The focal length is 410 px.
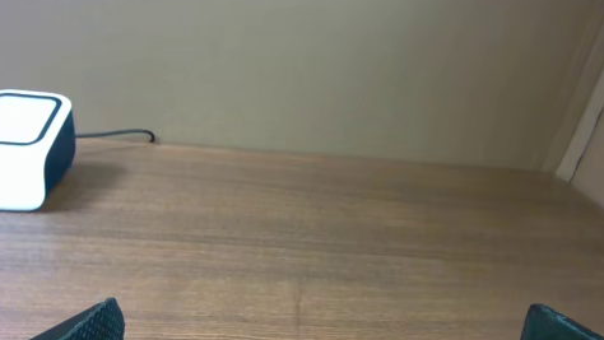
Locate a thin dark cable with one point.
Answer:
(116,133)

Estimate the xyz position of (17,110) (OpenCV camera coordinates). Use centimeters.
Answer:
(-30.5, -6.4, 45.6)

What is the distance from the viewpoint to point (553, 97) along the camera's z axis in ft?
2.16

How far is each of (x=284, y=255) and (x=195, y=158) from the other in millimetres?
242

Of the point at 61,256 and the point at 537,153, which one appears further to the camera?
the point at 537,153

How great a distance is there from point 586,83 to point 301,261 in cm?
57.5

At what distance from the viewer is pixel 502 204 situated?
1.933 ft

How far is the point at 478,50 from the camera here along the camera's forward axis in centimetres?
61.5

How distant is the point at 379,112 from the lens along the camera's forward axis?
25.36 inches

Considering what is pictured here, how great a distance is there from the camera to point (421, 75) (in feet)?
2.05

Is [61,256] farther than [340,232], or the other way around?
[340,232]

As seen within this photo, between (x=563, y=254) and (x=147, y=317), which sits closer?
(x=147, y=317)

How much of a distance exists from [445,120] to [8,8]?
2.054 ft

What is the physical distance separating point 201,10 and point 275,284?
38.0cm

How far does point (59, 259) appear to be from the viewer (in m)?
0.38

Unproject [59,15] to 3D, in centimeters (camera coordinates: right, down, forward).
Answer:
(-31.1, -19.8, 54.4)

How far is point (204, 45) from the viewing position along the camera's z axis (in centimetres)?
57.7

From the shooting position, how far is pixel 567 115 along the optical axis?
2.207ft
